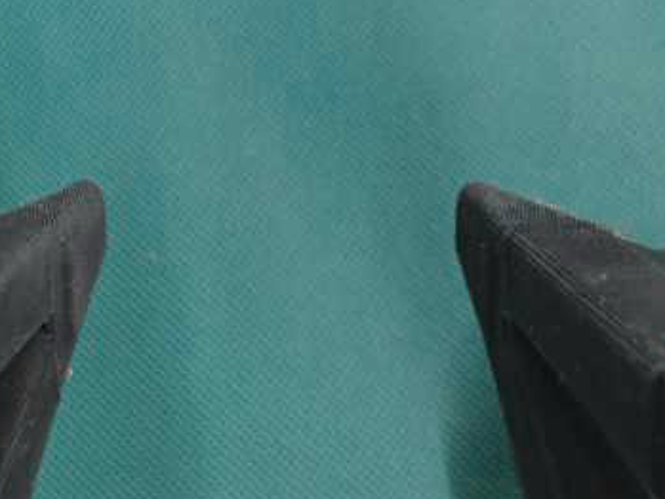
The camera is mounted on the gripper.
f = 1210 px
Q: Let me know the depth of the spot at pixel (x=336, y=299). Answer in a sentence.
A: From where the picture was taken, the spot at pixel (x=336, y=299) is about 9.4 inches away.
Q: Need to know the nearer one: the spot at pixel (x=195, y=75) or the spot at pixel (x=635, y=368). Answer in a sentence.
A: The nearer to the camera, of the spot at pixel (x=195, y=75) and the spot at pixel (x=635, y=368), is the spot at pixel (x=635, y=368).
Q: What's the distance to the spot at pixel (x=542, y=477) from the camera position? Answer in a sentence.
A: From the lens, the spot at pixel (x=542, y=477) is about 5.3 inches away.
